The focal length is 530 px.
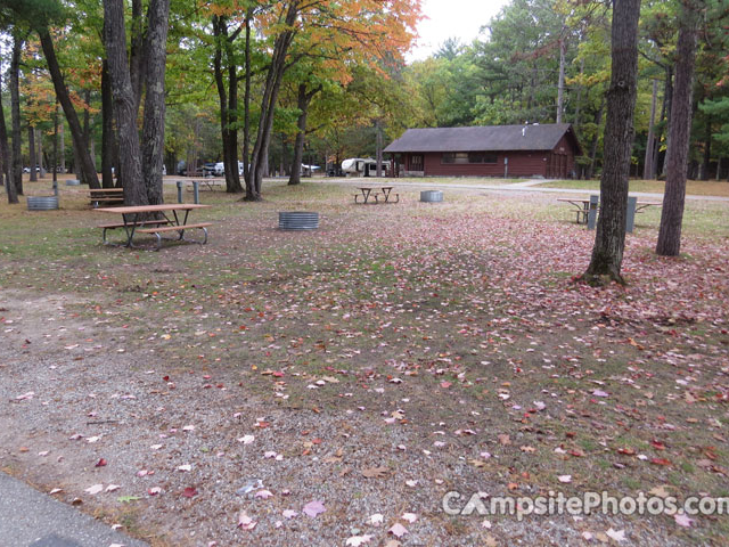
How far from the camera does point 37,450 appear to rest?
344cm

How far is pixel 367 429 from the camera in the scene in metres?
3.78

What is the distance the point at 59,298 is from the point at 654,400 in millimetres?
7066

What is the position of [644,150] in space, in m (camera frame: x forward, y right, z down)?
(52.90, 27.50, -12.04)

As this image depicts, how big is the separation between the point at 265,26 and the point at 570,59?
3891 cm

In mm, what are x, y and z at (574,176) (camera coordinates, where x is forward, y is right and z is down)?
(46347, 18132, -8398)

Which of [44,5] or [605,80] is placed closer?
[44,5]

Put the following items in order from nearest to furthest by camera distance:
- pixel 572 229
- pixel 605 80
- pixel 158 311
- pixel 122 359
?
pixel 122 359, pixel 158 311, pixel 572 229, pixel 605 80

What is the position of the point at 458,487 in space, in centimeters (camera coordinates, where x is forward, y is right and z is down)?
(309, 54, 123)

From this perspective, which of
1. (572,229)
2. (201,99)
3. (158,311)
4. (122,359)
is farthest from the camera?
(201,99)

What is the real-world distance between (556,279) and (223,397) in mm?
5945

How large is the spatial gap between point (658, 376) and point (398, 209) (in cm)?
1611

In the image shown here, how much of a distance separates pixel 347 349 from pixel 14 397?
114 inches

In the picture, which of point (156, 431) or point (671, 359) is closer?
point (156, 431)

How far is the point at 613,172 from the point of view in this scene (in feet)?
24.7

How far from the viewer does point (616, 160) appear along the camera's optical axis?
294 inches

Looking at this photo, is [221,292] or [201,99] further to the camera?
[201,99]

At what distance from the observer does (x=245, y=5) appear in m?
17.4

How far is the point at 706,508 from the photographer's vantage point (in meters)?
2.93

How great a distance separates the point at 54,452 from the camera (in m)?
3.42

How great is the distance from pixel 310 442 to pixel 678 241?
370 inches

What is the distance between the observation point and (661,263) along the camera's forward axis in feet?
31.6

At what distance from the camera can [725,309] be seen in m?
6.88
